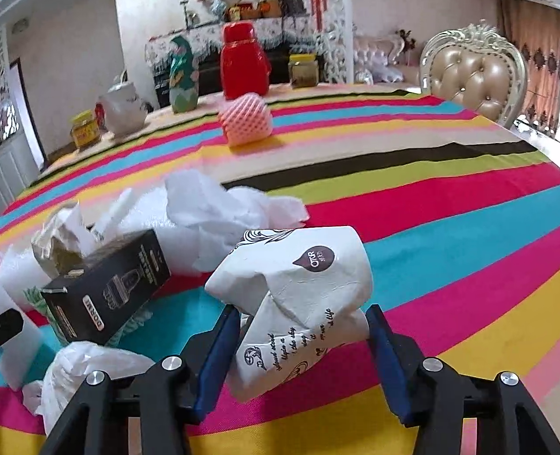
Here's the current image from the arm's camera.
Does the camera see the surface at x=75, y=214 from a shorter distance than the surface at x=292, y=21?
Yes.

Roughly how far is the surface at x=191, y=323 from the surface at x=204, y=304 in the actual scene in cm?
1.7 centimetres.

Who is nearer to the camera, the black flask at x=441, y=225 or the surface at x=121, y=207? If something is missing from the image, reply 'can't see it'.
can't see it

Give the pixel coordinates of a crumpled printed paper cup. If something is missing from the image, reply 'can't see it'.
x=300, y=288

